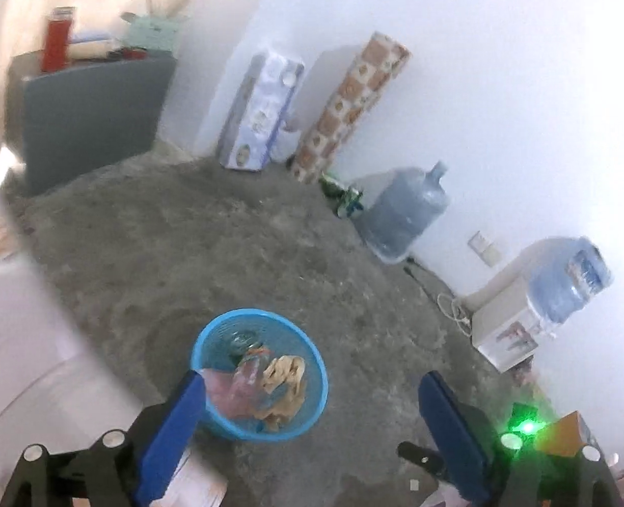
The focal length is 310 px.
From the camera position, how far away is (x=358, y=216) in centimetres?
138.1

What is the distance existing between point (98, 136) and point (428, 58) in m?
1.259

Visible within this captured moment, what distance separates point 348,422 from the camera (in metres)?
0.703

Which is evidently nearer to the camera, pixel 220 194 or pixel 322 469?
pixel 322 469

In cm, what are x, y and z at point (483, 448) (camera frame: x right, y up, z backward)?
(4.6, -4.9, -6.1)

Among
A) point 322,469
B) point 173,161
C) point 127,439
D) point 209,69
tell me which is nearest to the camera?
point 127,439

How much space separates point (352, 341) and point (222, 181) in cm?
74.6

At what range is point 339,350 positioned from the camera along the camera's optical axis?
850 mm

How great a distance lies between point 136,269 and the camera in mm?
707

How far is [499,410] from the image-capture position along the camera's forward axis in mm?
1020

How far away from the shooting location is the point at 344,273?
1.103 metres

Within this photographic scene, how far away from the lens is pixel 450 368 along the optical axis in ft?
3.417

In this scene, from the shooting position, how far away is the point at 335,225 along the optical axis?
1290mm

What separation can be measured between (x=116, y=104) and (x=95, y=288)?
0.579 meters

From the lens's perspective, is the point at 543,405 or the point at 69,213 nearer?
the point at 69,213

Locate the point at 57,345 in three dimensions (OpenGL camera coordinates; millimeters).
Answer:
(-172, -55, -151)

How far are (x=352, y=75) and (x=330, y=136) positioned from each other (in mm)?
290
